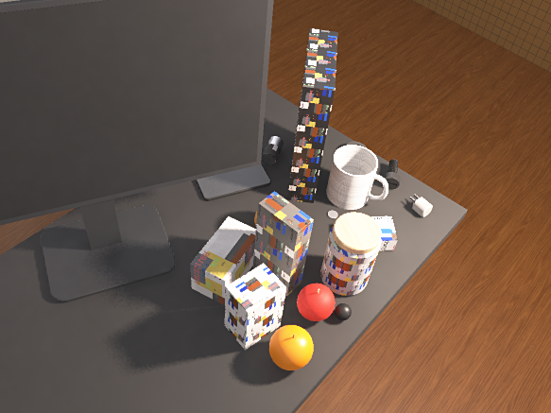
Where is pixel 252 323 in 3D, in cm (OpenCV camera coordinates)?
(-3.6, 18.5, 89.5)

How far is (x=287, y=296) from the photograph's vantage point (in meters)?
1.023

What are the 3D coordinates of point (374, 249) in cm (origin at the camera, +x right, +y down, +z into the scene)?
(16.7, 7.1, 94.5)

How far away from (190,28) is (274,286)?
1.322 ft

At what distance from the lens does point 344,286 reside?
1.005 meters

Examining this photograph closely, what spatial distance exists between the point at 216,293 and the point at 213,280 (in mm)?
36

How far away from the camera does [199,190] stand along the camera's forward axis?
46.13 inches

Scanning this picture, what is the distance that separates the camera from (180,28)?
0.772 m

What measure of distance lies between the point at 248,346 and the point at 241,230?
0.204m

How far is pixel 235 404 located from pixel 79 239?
0.426 metres

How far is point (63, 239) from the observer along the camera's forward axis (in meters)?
1.056

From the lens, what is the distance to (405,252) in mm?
1108

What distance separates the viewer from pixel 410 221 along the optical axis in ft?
3.817

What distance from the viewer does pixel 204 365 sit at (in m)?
0.924

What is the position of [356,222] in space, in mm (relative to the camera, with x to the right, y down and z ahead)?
(139, 28, 964)

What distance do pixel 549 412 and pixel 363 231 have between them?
135.9cm

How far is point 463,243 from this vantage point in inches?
91.54
